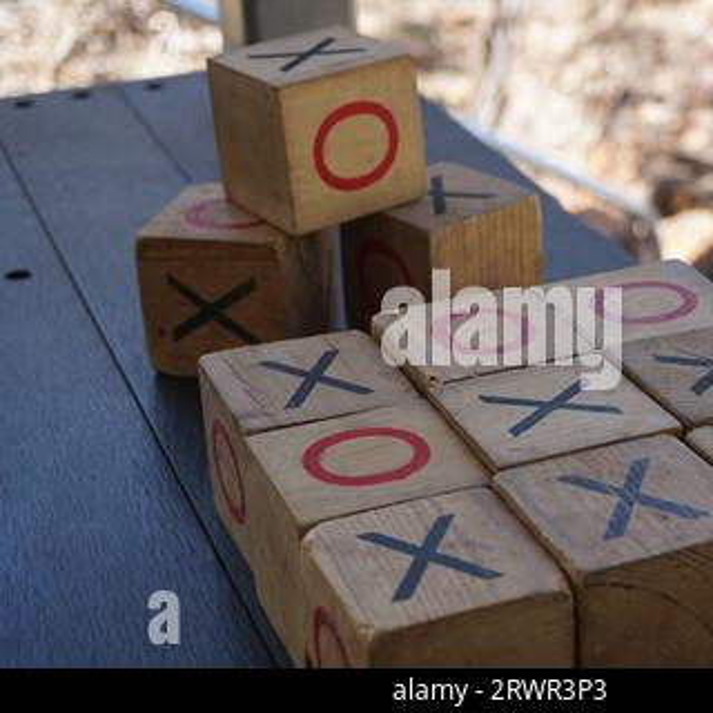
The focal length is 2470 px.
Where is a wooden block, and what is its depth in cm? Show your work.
Pixel: (435, 589)
Edge pixels: (304, 575), (571, 600)
Span in the image = √((571 − 304)² + (600 − 575)²) = 268 px
Physical span ≈ 11.0 cm
Depth = focal length × physical span ÷ span in the image = 2470 × 11.0 ÷ 268 = 101.4 cm
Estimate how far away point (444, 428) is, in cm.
114.2
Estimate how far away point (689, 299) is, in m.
1.260
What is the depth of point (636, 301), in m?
1.257
